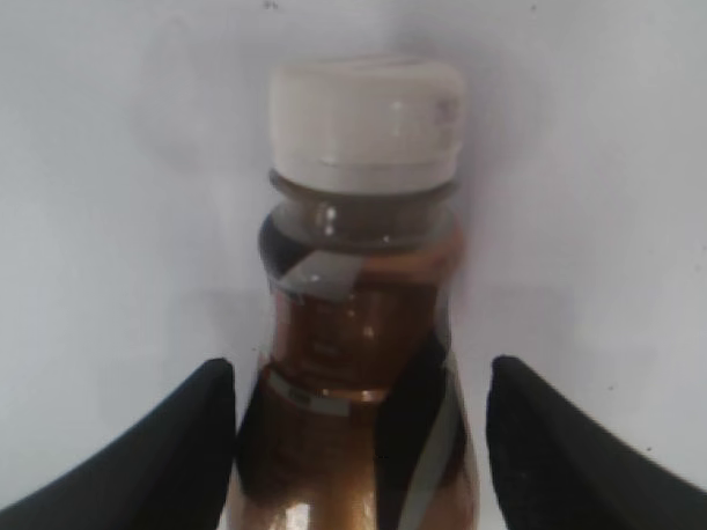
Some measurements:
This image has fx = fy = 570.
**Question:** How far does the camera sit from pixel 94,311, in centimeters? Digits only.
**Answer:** 14.2

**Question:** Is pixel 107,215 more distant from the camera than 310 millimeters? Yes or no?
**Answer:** no

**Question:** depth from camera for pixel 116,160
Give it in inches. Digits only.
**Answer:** 4.9

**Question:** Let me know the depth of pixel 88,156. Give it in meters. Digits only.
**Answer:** 0.123

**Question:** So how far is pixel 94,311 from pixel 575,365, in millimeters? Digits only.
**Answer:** 125

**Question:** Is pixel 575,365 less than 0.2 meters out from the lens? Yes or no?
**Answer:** yes

